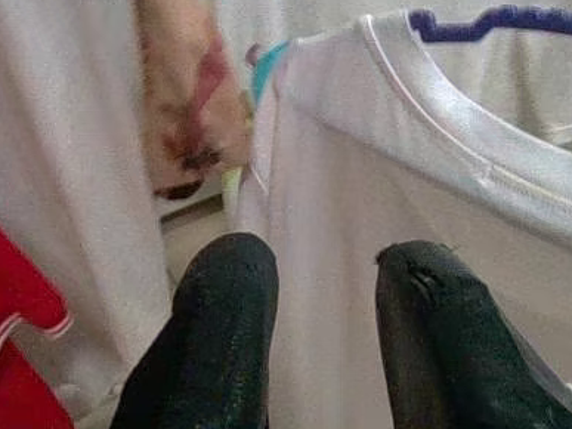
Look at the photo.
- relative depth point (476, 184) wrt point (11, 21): -7.6 cm
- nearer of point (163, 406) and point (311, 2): Point (163, 406)
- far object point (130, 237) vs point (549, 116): Point (549, 116)
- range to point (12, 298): 36.8 cm
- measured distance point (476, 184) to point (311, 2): 36.5 cm
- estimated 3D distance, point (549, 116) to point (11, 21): 47.5 cm
